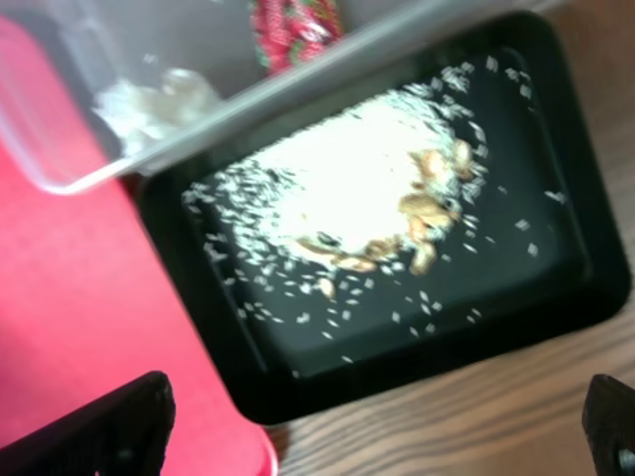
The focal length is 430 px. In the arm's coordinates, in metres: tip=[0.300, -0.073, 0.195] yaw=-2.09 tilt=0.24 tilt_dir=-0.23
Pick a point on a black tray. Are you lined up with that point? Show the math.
Black tray: at (543, 295)
Spot straight below the gripper: (400, 231)
Offset right in the picture ≈ 0.098 m
Offset up in the picture ≈ -0.043 m
Picture right, in the arm's axes = (cos(yaw), sin(yaw)) = (cos(-2.09), sin(-2.09)) = (-0.496, -0.868)
Picture up, in the arm's axes = (-sin(yaw), cos(yaw)) = (0.868, -0.496)
Move = offset right · picture right + offset up · picture up = 0.098 · (-0.496, -0.868) + (-0.043) · (0.868, -0.496) = (-0.086, -0.064) m
Target = tip + move = (0.300, -0.073) + (-0.086, -0.064) = (0.214, -0.137) m
Distance to move = √((-0.086)² + (-0.064)²) = 0.107 m
Lined up (within 0.02 m)? 0.107 ≥ 0.02, so no
